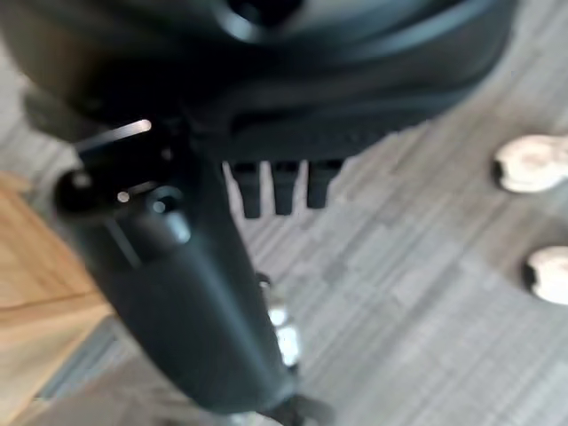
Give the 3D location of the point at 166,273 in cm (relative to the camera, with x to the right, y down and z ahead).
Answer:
(-2.7, 1.2, 6.1)

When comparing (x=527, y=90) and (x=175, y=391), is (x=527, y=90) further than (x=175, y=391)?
Yes

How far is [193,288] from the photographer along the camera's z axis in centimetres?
6.5

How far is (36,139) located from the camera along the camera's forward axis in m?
0.66

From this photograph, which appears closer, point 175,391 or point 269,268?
point 175,391

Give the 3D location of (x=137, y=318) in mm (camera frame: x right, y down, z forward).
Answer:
(-35, 23, 64)

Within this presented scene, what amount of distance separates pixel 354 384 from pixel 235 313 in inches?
25.77

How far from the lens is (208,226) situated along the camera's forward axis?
6.5 centimetres

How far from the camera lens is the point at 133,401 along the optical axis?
15.2cm

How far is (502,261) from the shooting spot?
0.60 metres

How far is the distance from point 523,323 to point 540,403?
18.9cm

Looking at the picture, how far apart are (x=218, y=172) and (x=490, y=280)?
2.380ft

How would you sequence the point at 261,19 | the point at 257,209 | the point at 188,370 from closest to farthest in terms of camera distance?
the point at 261,19, the point at 188,370, the point at 257,209

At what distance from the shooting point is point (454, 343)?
59.9cm

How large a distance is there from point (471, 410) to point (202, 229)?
811mm

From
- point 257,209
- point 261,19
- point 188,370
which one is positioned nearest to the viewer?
point 261,19

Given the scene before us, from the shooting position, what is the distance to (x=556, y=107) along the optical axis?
1.946ft

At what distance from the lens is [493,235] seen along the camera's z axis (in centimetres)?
59.7

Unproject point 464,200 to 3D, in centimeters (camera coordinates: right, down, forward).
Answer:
(40.5, -4.9, 59.9)

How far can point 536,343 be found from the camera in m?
0.59

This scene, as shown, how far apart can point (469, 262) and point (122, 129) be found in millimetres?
713

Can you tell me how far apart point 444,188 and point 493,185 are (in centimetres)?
10.9

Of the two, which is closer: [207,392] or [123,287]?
[123,287]
